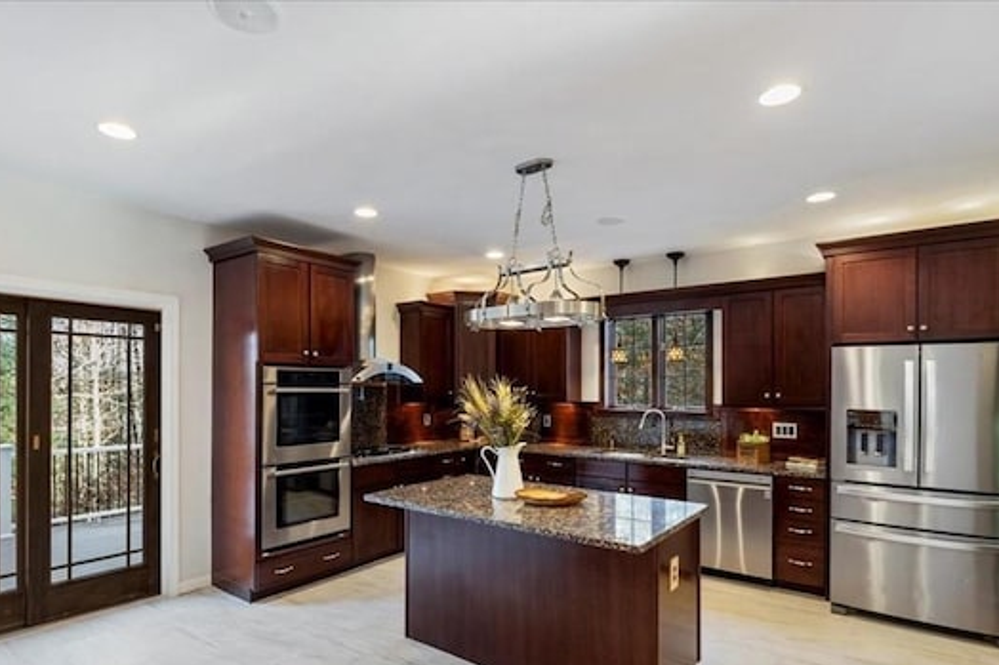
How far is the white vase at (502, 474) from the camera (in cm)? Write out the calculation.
Edges: (502, 446), (502, 500)
Physical size ≈ 29.7 cm
Apparent size = 500 - 446 = 54 px
Focal length ≈ 600 px
Distance from the camera = focal length × physical size / apparent size = 600 × 29.7 / 54 = 330.0 cm
